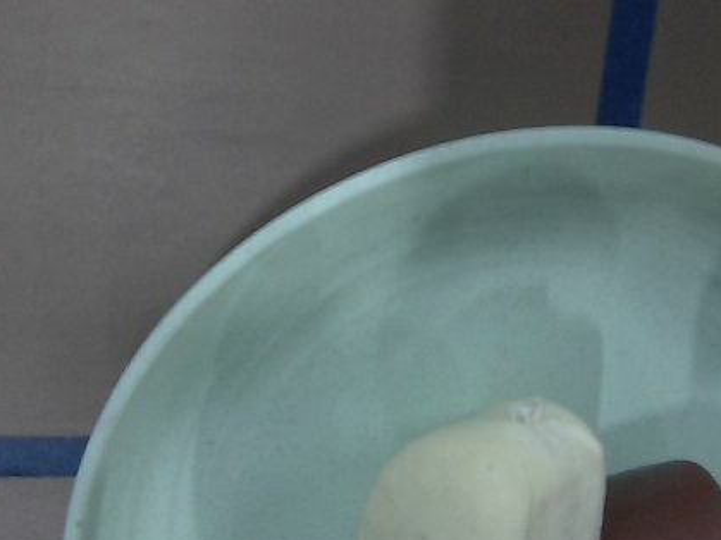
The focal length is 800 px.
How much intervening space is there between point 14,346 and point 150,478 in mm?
40

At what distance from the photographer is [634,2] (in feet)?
0.528

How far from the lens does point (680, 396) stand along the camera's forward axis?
0.604 ft

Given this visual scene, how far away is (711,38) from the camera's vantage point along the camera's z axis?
164mm

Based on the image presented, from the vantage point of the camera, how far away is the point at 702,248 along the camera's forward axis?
0.167 metres

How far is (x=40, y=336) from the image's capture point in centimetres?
17.2

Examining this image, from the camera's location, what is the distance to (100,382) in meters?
0.176

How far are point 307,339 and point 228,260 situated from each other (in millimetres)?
35

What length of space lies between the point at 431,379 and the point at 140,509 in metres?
0.068

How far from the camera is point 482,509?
0.470ft

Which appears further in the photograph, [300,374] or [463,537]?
[300,374]

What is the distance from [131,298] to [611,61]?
0.111 meters

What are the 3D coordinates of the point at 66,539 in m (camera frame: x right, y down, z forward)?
(-0.057, 0.052, 0.157)

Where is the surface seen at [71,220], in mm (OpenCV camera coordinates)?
(-58, -10, 166)

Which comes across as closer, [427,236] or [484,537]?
[484,537]

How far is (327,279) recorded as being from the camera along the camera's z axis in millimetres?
165

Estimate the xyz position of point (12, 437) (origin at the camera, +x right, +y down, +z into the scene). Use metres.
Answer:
(-0.075, 0.037, 0.178)

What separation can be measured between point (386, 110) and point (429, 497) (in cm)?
7.7

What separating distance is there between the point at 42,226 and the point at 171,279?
2.7 centimetres

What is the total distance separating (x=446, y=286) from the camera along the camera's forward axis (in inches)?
6.76

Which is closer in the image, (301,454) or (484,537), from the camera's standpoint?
(484,537)
